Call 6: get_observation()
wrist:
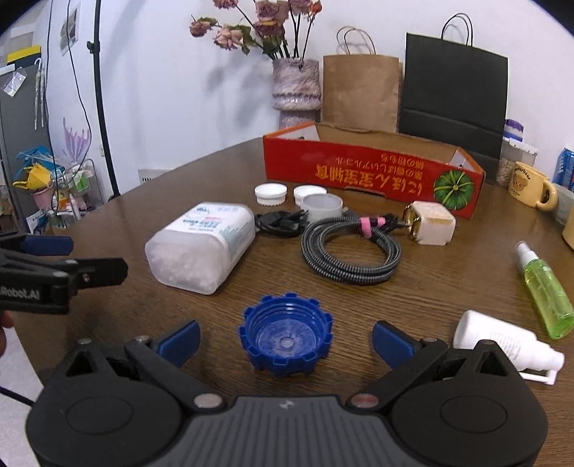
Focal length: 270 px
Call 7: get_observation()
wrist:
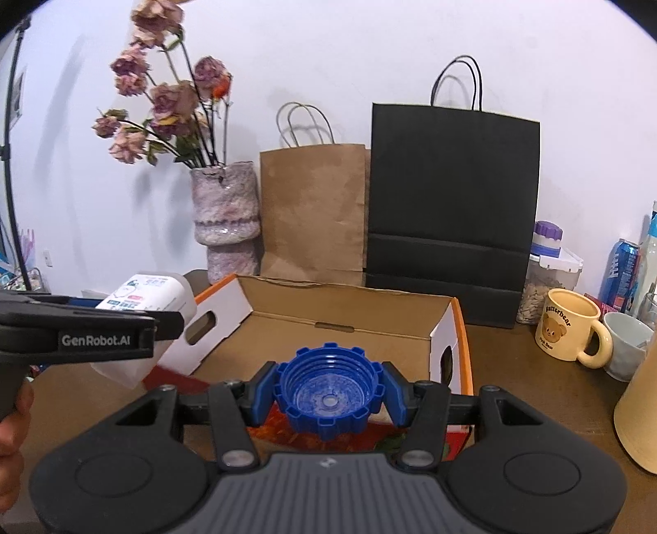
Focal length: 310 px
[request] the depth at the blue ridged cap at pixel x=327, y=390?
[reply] 0.135 metres.
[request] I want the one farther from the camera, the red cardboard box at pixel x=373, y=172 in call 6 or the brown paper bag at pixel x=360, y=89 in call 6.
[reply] The brown paper bag.
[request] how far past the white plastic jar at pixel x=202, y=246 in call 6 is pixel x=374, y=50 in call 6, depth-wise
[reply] 0.337 metres.
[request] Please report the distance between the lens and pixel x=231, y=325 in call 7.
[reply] 0.435 metres.
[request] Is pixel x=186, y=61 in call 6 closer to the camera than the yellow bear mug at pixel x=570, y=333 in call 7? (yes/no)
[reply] No.
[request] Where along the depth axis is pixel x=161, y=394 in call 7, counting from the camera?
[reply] 0.079 metres.
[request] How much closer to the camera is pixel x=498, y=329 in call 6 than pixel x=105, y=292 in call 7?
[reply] 0.813 metres.
